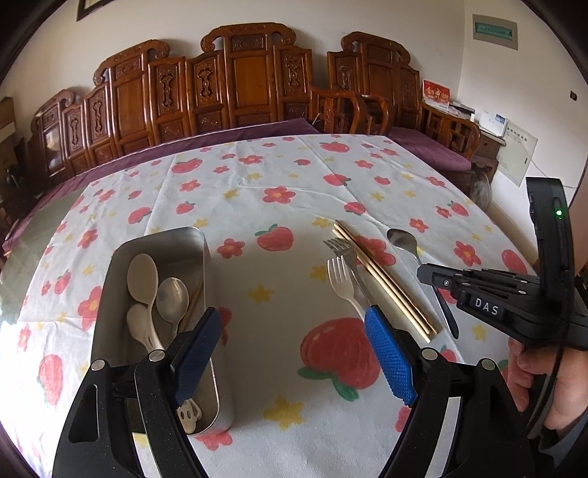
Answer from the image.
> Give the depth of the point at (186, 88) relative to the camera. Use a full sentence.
The point at (186, 88) is at a depth of 875 millimeters.
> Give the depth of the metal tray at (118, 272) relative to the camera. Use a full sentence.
The metal tray at (118, 272) is at a depth of 205 millimeters.
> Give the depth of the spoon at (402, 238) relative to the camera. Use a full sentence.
The spoon at (402, 238) is at a depth of 226 millimeters.
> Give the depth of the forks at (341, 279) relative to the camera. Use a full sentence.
The forks at (341, 279) is at a depth of 252 millimeters.
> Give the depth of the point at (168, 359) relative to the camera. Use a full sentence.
The point at (168, 359) is at a depth of 70 millimeters.
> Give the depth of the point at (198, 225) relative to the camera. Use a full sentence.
The point at (198, 225) is at a depth of 319 millimeters.
